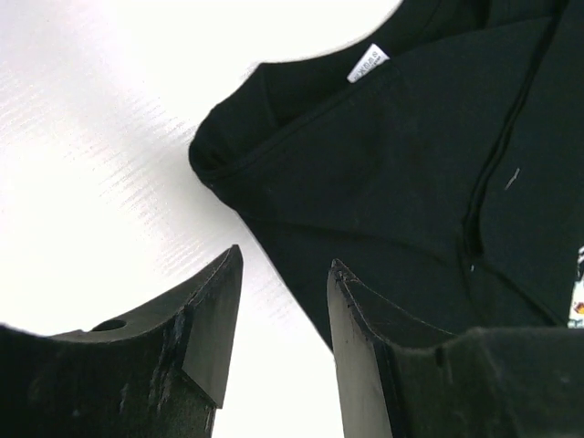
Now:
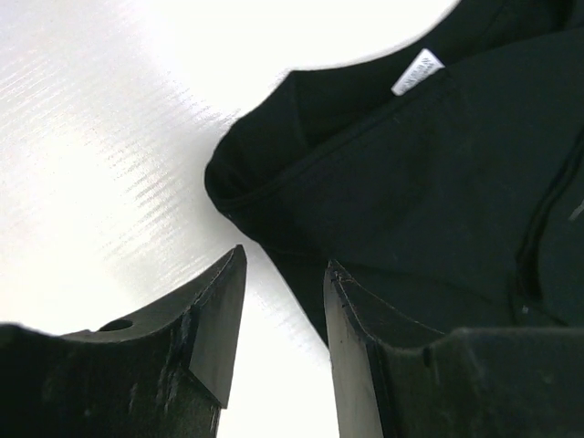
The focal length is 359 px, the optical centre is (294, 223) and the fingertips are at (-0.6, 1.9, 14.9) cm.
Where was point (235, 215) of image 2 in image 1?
[216, 185]
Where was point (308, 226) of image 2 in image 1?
[279, 195]
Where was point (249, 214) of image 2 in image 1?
[228, 184]
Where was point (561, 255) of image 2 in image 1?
[499, 219]
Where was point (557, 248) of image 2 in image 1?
[495, 214]
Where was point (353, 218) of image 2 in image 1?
[318, 187]
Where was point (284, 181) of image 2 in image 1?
[257, 155]
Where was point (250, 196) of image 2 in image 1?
[229, 168]
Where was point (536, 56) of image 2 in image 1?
[465, 48]
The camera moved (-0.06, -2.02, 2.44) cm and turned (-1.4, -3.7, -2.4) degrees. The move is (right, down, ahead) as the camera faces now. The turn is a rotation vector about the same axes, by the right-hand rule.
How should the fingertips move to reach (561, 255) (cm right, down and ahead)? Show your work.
Match in image 1: (499, 219)
Lens distortion: small
Corrected for the turn = (499, 219) rotated by (1.4, 3.7, 2.4) degrees = (531, 219)
Parallax in y = 219 − 255 = -36 px
Pixels from centre = 219 − 223 = -4 px
Depth = (focal length × move down − pixels from centre × move ahead) ÷ parallax = (359 × (-2.02) − (-4) × 2.44) ÷ (-36) = (-725.18 − (-9.76)) ÷ (-36) = -715.42 ÷ (-36) = 19.9 cm
Right of the camera ≈ 15.1 cm
Down from the camera ≈ 1.8 cm
Offset = (right, down, depth) − fingertips = (15.1, 1.8, 19.9) − (-0.6, 1.9, 14.9) = (15.7, -0.1, 5.0) cm
Between the fingers? no
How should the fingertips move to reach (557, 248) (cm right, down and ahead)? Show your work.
Match in image 1: (495, 214)
Lens distortion: small
Corrected for the turn = (495, 214) rotated by (1.4, 3.7, 2.4) degrees = (527, 214)
Parallax in y = 214 − 248 = -34 px
Pixels from centre = 214 − 223 = -9 px
Depth = (focal length × move down − pixels from centre × move ahead) ÷ parallax = (359 × (-2.02) − (-9) × 2.44) ÷ (-34) = (-725.18 − (-21.96)) ÷ (-34) = -703.22 ÷ (-34) = 20.7 cm
Right of the camera ≈ 15.4 cm
Down from the camera ≈ 1.5 cm
Offset = (right, down, depth) − fingertips = (15.4, 1.5, 20.7) − (-0.6, 1.9, 14.9) = (16.0, -0.4, 5.8) cm
Between the fingers? no
